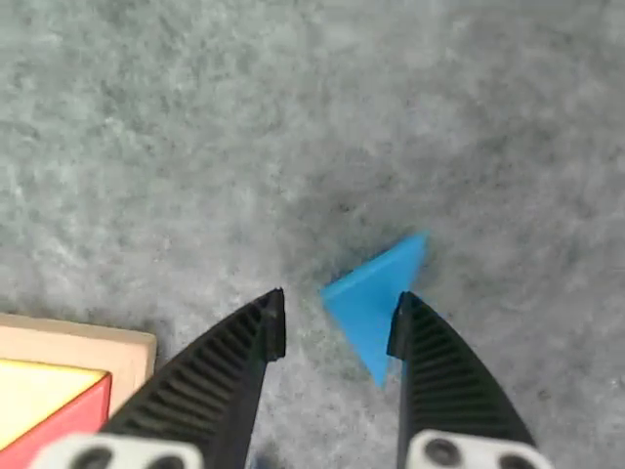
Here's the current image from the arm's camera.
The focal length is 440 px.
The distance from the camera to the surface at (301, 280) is 13.7 cm.
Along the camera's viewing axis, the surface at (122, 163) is 12.9 cm out.
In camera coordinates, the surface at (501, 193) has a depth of 13.4 cm.
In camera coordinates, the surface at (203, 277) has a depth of 13.6 cm.
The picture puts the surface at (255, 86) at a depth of 12.6 cm.
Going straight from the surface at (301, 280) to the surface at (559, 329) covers 8.4 cm.
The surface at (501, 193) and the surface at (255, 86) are 7.9 cm apart.
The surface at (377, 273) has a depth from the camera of 13.2 cm.
